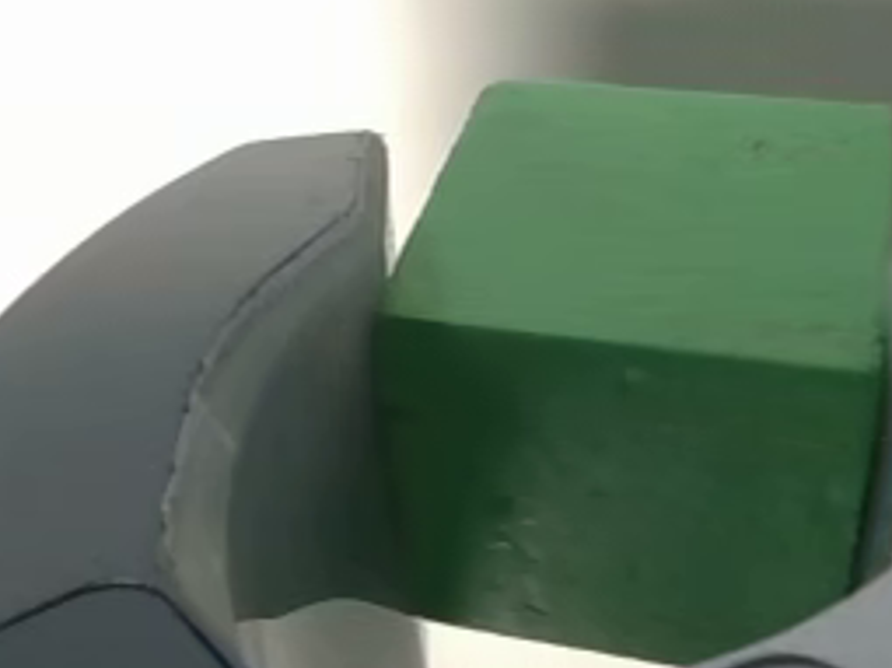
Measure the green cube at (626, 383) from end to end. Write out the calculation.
True size: about 4.9 cm
Edges: (607, 648), (648, 94)
Apparent size = sqrt((648 - 607)^2 + (648 - 94)^2) = 556 px
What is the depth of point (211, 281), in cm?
9.5
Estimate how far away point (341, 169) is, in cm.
10.7
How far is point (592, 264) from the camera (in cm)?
10.7
